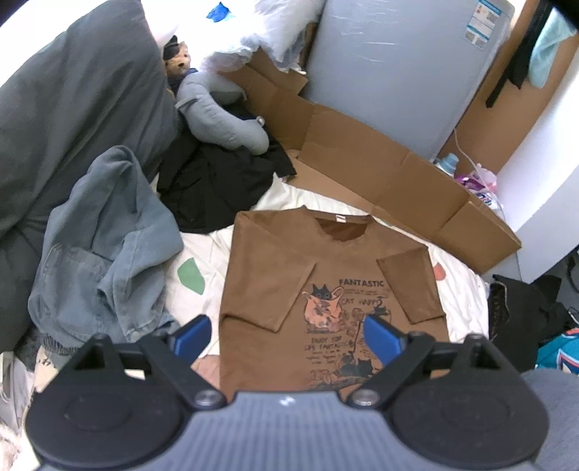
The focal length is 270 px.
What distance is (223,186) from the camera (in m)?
0.54

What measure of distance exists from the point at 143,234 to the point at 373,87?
1.962ft

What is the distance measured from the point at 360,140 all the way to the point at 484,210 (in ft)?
1.27

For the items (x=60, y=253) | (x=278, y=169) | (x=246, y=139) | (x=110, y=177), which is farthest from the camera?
(x=278, y=169)

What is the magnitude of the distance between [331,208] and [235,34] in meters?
0.51

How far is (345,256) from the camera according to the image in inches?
23.40

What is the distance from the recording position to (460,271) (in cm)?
66.4

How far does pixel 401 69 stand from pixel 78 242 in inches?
29.32

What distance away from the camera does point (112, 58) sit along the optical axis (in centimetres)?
26.9

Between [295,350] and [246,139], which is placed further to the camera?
[246,139]

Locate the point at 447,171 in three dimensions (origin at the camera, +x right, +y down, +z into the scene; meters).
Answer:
(0.447, -0.239, 0.609)

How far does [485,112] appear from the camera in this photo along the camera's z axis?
1.863 feet

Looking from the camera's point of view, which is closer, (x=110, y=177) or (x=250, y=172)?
(x=110, y=177)

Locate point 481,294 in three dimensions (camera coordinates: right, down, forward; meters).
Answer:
(0.574, 0.107, 0.625)

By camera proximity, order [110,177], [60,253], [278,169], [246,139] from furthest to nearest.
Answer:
1. [278,169]
2. [246,139]
3. [110,177]
4. [60,253]

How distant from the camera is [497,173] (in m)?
0.65

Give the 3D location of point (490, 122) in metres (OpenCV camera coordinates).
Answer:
(0.652, -0.432, 0.579)

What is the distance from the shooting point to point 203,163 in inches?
21.46

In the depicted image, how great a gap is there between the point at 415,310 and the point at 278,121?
616mm

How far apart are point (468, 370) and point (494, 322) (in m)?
0.70

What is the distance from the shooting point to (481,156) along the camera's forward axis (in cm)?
66.7

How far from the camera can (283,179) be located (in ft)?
2.29

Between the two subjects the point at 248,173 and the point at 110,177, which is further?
the point at 248,173
